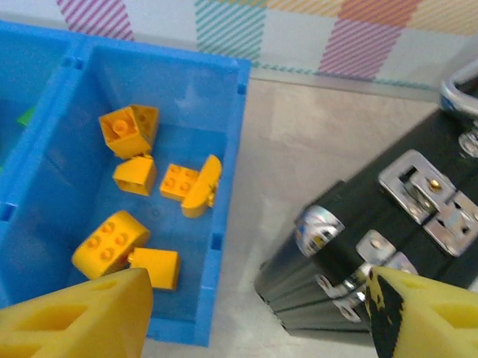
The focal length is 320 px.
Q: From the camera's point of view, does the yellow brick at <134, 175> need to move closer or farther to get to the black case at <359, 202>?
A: Closer
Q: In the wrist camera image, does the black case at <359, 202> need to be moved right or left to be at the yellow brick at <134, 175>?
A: Left
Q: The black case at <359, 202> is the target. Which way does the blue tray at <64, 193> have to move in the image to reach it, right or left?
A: Right
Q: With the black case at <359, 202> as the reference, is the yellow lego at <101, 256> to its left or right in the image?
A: Left
